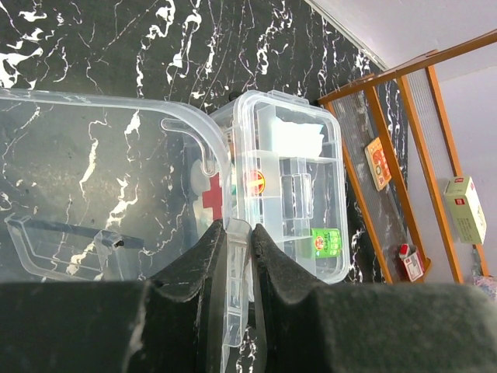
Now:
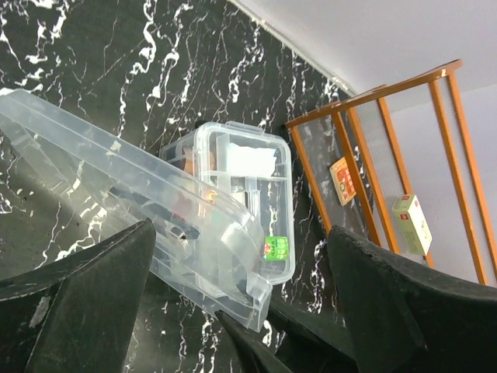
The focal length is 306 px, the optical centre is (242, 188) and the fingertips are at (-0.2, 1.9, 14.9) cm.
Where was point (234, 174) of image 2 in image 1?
[280, 155]
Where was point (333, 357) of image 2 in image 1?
out of view
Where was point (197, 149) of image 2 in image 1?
[239, 124]
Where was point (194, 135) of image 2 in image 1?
[233, 107]
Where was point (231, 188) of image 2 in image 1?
[279, 171]
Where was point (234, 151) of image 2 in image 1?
[278, 127]
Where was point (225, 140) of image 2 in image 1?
[270, 112]
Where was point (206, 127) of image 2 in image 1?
[247, 96]
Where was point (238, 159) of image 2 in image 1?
[283, 137]
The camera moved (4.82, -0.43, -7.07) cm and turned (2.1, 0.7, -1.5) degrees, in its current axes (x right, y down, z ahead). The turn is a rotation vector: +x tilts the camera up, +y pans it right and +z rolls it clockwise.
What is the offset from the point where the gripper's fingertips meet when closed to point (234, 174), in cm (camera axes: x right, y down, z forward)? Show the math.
Same point in image 1: (280, 155)
Lens distortion: small
With the camera's turn undone = (280, 155) rotated by (-2.1, -0.7, 1.5) degrees = (277, 167)
Disparity in x = 277 - 234 = 43 px
Pixels from centre = 277 - 242 = 35 px
Depth = (focal length * move right - pixels from centre * move ahead) / disparity = (306 * 4.82 - 35 * (-7.07)) / 43 = (1474.92 - (-247.45)) / 43 = 1722.37 / 43 = 40.1 cm
Right of the camera = (x - centre x) * depth / focal length = (234 - 242) * 40.1 / 306 = -1.0 cm
Down from the camera = (y - centre y) * depth / focal length = (174 - 188) * 40.1 / 306 = -1.8 cm
From the fingertips = (right, down, depth) - fingertips = (-1.0, -1.8, 40.1) - (-0.2, 1.9, 14.9) = (-0.8, -3.7, 25.2) cm
Would closing now pinch that exact spot? no
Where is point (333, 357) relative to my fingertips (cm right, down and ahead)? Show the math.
Same point in image 1: out of view, so can't triangulate
Depth ~ 22.7 cm
Right of the camera ~ 6.8 cm
Down from the camera ~ 12.7 cm
From the fingertips = (right, down, depth) - fingertips = (6.8, 12.7, 22.7) - (-0.2, 1.9, 14.9) = (7.0, 10.8, 7.8) cm
Would closing now pinch that exact spot? no
